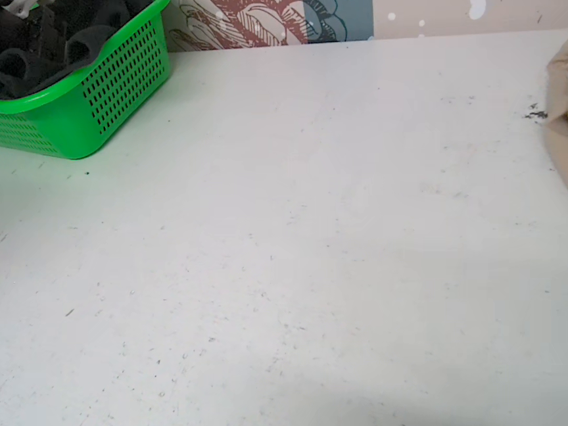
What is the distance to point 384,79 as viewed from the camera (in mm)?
495

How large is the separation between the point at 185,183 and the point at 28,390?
22.2cm

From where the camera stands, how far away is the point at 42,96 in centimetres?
43.2

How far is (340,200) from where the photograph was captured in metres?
0.38

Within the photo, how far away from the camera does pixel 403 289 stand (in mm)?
311

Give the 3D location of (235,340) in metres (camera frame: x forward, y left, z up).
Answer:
(0.308, 0.035, -0.086)

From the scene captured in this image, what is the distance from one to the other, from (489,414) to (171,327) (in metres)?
0.22

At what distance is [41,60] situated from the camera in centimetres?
44.3

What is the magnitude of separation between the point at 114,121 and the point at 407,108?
0.34 metres

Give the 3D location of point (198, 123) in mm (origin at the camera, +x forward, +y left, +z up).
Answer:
(520, 102, 96)

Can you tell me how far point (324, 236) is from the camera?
1.177 feet

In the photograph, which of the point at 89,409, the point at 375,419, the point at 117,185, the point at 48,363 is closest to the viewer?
the point at 375,419

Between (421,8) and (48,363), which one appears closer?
(48,363)

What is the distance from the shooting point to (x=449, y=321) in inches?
11.31

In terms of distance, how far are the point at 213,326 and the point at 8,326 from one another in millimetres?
191

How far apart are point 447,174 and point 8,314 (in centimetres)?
39.5

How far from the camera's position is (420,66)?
496 millimetres

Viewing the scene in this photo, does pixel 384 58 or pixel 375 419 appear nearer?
pixel 375 419

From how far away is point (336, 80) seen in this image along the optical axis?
51.5 cm

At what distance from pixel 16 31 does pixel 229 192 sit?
0.27 metres

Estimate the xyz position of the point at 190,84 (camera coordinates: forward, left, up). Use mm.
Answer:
(593, 126, 157)

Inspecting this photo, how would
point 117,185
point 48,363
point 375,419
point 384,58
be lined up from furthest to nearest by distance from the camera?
point 384,58
point 117,185
point 48,363
point 375,419

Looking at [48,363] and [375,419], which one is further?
[48,363]
